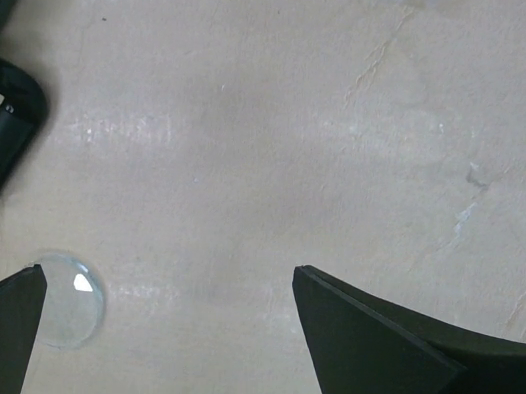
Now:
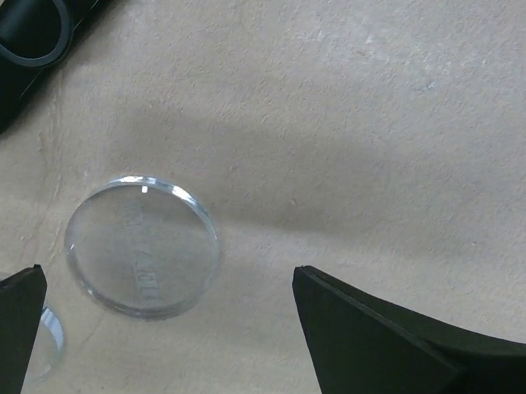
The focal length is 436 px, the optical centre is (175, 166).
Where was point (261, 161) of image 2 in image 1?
[115, 236]
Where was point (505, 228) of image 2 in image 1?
[265, 259]
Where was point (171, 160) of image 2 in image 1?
[66, 242]
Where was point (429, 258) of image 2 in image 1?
[227, 285]
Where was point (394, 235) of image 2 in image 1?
[202, 272]
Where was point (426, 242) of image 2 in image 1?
[222, 274]
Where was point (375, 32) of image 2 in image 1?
[158, 156]
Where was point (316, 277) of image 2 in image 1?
on the gripper
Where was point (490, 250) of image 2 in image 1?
[261, 274]
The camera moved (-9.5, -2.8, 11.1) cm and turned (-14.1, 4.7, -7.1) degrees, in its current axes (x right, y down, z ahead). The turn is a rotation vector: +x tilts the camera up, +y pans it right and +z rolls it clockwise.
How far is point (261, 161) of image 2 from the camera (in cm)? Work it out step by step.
Match in image 1: (115, 236)
Lens distortion: small
Without the rotation = (115, 236) rotated by (14.1, -4.7, 7.1) degrees = (77, 118)
Shift in x = 77 - 261 = -184 px
Pixels from centre = 77 - 175 = -98 px
Depth = (focal length × move right - pixels from centre × move ahead) / shift = (436 × (-9.5) - (-98) × 11.1) / (-184) = (-4142 - (-1087.8)) / (-184) = -3054.2 / (-184) = 16.6 cm
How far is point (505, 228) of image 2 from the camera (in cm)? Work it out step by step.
Match in image 1: (265, 259)
Lens distortion: small
Without the rotation = (265, 259) rotated by (14.1, -4.7, 7.1) degrees = (221, 158)
Shift in x = 221 - 505 = -284 px
Pixels from centre = 221 - 175 = 46 px
Depth = (focal length × move right - pixels from centre × move ahead) / shift = (436 × (-9.5) - 46 × 11.1) / (-284) = (-4142 - 510.6) / (-284) = -4652.6 / (-284) = 16.4 cm
